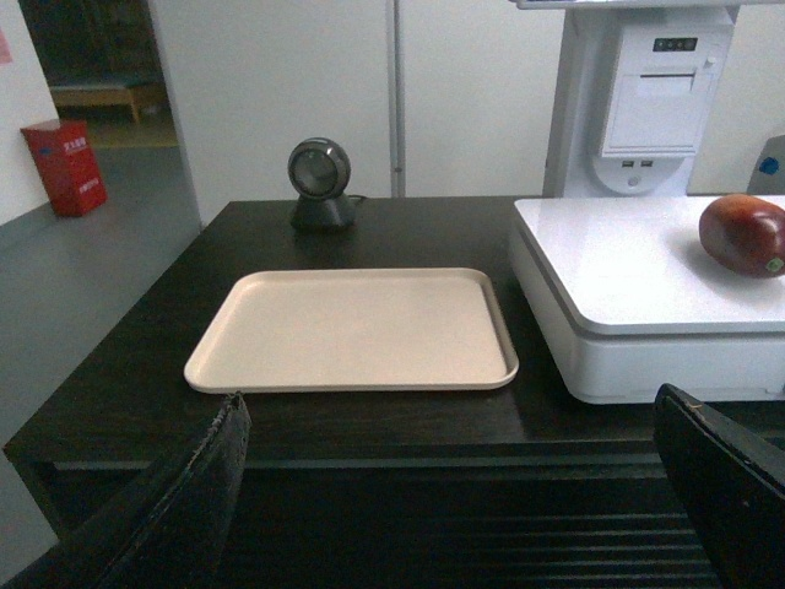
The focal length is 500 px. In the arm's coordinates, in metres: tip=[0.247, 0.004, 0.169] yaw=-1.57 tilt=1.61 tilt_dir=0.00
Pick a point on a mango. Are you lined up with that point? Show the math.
Mango: pixel (743, 234)
Where the gripper would land if lowered straight down: below the image
Gap right in the image: about 0.259 m
Gap up in the image: about 0.290 m
Image right, in the arm's axes = (cos(yaw), sin(yaw)) = (cos(-1.57), sin(-1.57)) = (0.001, -1.000)
Image up, in the arm's axes = (-sin(yaw), cos(yaw)) = (1.000, 0.001)
Move = gap right * image right + gap up * image up = 0.259 * (0.001, -1.000) + 0.290 * (1.000, 0.001) = (0.290, -0.259) m
Target = tip + move = (0.247, 0.004) + (0.290, -0.259) = (0.537, -0.255) m
Distance to move = sqrt(0.290^2 + (-0.259)^2) = 0.389 m
Lined up (within 0.02 m)? 0.389 >= 0.02, so no
